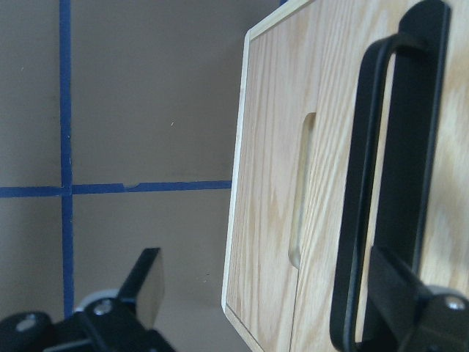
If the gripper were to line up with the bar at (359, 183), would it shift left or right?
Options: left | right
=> right
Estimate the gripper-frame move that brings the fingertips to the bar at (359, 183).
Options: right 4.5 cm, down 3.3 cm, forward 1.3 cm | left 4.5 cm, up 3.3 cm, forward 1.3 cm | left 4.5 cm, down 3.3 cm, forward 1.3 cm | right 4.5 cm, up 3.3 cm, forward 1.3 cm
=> right 4.5 cm, up 3.3 cm, forward 1.3 cm
